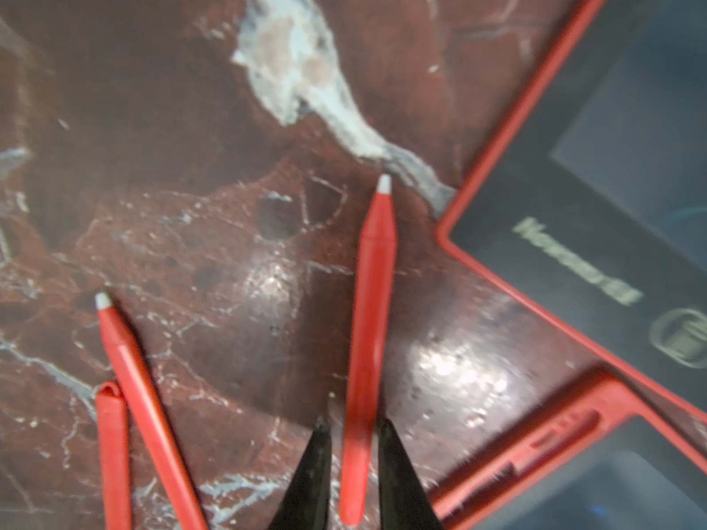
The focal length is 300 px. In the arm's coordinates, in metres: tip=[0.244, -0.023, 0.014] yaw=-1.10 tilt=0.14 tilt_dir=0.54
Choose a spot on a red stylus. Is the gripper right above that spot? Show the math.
Red stylus: pixel (378, 238)
Where the gripper would land: (353, 431)
Error right in the image ≈ 0.008 m
Error up in the image ≈ 0.061 m
Image right, in the arm's axes = (cos(yaw), sin(yaw)) = (cos(-1.10), sin(-1.10)) = (0.454, -0.891)
Image up, in the arm's axes = (-sin(yaw), cos(yaw)) = (0.891, 0.454)
Move = error right × image right + error up × image up = 0.008 × (0.454, -0.891) + 0.061 × (0.891, 0.454) = (0.058, 0.021) m
New position = tip + move = (0.244, -0.023) + (0.058, 0.021) = (0.302, -0.002) m
Distance to move = √(0.058² + 0.021²) = 0.062 m
Lined up (within 0.02 m)? 0.062 ≥ 0.02, so no
